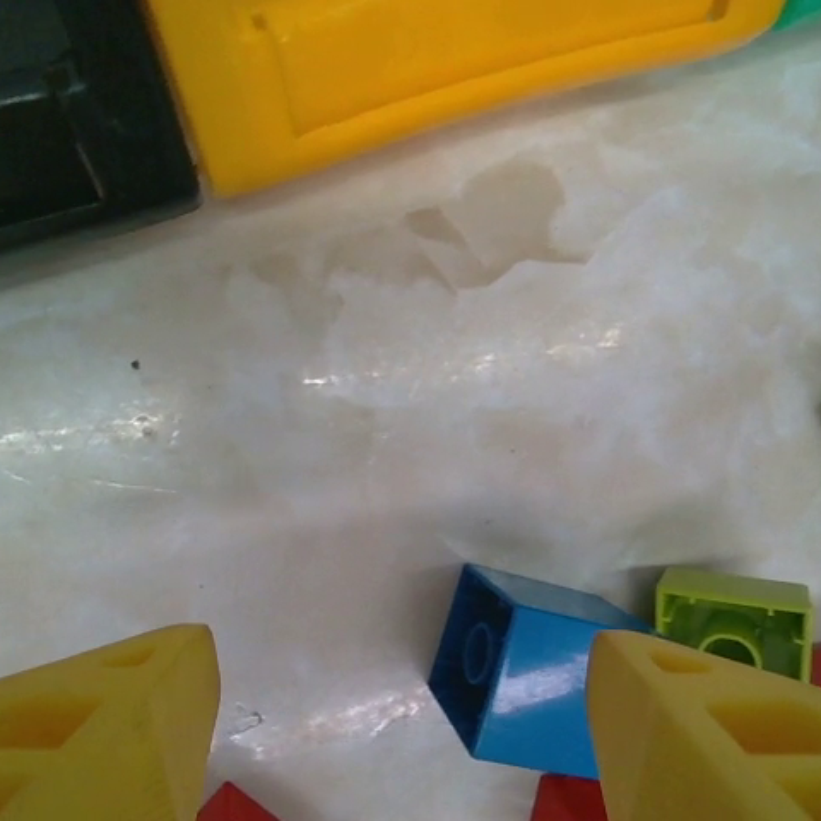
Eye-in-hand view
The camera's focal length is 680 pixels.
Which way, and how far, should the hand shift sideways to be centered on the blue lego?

right by 2.1 cm

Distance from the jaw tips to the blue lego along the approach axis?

about 2.8 cm

